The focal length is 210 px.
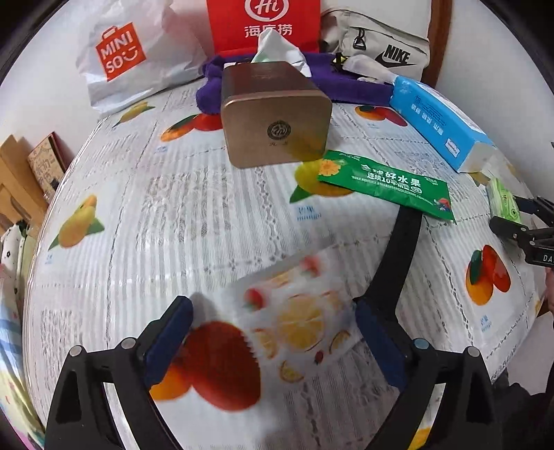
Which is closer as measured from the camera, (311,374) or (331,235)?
(311,374)

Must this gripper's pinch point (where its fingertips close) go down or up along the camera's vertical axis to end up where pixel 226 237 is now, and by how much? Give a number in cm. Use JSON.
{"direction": "up", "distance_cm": 3.6}

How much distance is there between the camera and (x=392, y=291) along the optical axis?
0.113 metres

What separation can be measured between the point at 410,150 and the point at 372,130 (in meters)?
0.050

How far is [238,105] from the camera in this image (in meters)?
0.120

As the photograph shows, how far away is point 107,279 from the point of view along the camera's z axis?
0.118 m

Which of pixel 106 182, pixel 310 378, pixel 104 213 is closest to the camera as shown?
pixel 310 378

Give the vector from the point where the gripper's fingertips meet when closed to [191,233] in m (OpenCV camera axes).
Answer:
(-0.055, -0.039, 0.006)

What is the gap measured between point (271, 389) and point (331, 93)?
1.019 feet

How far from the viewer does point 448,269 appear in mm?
120

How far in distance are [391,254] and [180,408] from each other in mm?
159

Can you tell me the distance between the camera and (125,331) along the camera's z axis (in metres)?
0.102

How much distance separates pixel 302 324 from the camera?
0.108 metres

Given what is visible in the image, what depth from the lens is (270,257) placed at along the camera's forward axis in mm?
127

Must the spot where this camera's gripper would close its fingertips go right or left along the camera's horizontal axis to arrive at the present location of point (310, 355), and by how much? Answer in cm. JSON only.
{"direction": "right", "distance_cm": 2.0}

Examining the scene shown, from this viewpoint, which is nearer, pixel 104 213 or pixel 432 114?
pixel 104 213

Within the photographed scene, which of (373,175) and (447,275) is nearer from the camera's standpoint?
(447,275)

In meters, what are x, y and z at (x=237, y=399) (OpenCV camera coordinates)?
(-0.019, 0.083, 0.087)

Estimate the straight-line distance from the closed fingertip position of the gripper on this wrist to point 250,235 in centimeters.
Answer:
4.1

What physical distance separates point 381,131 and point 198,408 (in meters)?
0.304

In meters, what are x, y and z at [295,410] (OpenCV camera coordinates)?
(0.011, 0.088, 0.084)

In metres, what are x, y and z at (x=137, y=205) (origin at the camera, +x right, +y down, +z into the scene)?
(-0.114, -0.029, 0.151)

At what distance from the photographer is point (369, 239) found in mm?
132

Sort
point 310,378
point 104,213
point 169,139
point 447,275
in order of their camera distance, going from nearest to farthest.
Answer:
point 310,378 < point 447,275 < point 104,213 < point 169,139

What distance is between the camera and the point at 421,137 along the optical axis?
21.0 centimetres

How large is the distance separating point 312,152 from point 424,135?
18.7 cm

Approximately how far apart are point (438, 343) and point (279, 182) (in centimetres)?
16.5
